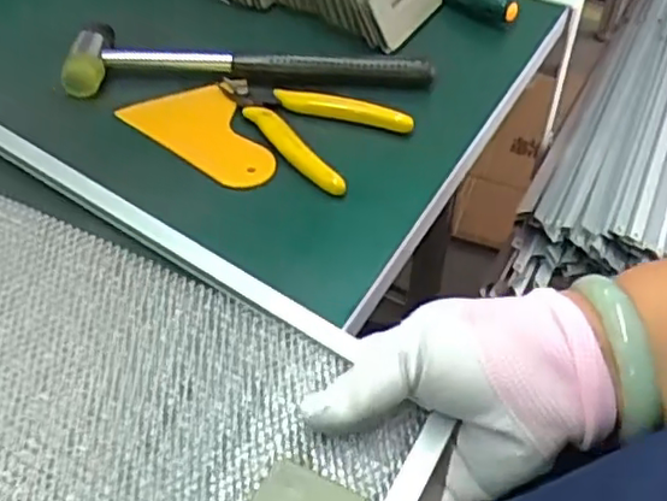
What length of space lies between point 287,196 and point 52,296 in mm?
136

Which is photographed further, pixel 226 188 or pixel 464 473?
pixel 226 188

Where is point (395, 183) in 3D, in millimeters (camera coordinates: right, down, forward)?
(36, -39, 444)

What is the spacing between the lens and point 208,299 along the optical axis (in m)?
0.38

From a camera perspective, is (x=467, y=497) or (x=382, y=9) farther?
(x=382, y=9)

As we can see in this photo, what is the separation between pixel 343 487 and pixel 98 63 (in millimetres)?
315

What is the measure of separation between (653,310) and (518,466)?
83mm

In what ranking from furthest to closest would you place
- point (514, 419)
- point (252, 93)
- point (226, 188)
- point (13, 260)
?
point (252, 93) → point (226, 188) → point (13, 260) → point (514, 419)

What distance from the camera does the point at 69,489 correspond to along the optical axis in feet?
1.03

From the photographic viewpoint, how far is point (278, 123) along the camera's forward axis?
46.0 centimetres

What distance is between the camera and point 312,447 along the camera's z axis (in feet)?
1.08

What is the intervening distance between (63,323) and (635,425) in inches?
10.17

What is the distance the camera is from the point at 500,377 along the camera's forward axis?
0.31 m

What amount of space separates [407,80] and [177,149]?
156 millimetres

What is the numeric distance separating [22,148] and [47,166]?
2.2 centimetres

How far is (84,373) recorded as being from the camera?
349mm

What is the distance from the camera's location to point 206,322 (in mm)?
368

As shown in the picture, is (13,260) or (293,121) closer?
(13,260)

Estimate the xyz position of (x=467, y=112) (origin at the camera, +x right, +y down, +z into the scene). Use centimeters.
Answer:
(8.5, -8.8, 48.3)

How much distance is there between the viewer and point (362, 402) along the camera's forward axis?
0.31 meters

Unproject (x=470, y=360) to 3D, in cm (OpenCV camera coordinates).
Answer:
(5.5, 4.4, 30.9)

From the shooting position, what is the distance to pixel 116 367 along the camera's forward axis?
351 mm

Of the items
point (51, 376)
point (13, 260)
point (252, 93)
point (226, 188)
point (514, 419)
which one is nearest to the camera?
point (514, 419)
